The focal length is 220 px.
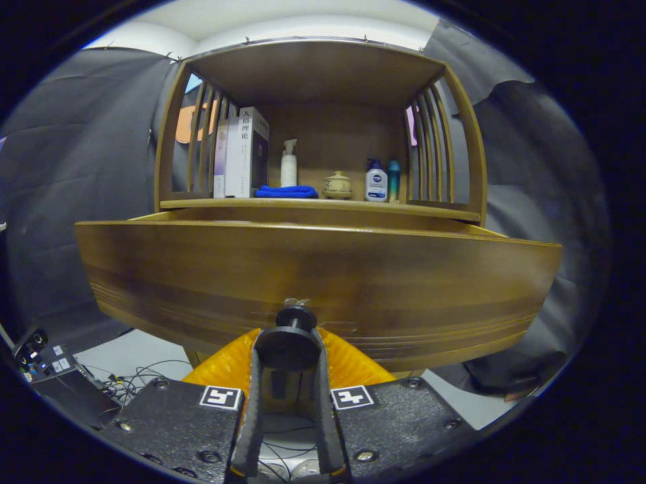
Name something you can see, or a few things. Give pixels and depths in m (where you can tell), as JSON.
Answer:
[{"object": "folded blue cloth", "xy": [286, 192], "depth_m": 0.490}, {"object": "countertop stand book boxes", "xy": [242, 154], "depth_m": 0.459}, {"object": "black box", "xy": [70, 390]}, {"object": "small ceramic jar", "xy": [337, 185], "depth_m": 0.566}, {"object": "white spray bottle", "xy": [289, 165], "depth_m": 0.575}, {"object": "dark round knob", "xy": [296, 316], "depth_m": 0.126}]

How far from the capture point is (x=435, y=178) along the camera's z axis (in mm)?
475

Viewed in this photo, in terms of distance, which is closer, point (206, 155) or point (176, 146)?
point (206, 155)

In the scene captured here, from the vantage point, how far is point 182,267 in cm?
13.7

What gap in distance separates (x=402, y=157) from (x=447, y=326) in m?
0.614

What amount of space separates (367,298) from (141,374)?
1.123 meters

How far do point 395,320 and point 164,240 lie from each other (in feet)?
0.594

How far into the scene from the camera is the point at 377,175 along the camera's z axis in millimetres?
589

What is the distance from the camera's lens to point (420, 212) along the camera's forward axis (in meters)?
0.297

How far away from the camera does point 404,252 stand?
5.08 inches

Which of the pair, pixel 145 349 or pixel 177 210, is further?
pixel 145 349

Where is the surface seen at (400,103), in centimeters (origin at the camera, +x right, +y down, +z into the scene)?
(25.7, -48.8, 51.6)

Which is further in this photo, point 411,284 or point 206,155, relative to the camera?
point 206,155

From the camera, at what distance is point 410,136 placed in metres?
0.559

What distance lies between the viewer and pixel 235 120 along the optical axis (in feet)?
1.440

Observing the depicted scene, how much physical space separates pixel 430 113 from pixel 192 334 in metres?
0.645

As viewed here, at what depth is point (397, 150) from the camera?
1.984 feet

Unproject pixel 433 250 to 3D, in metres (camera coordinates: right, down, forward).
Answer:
(0.071, 0.005, 0.128)
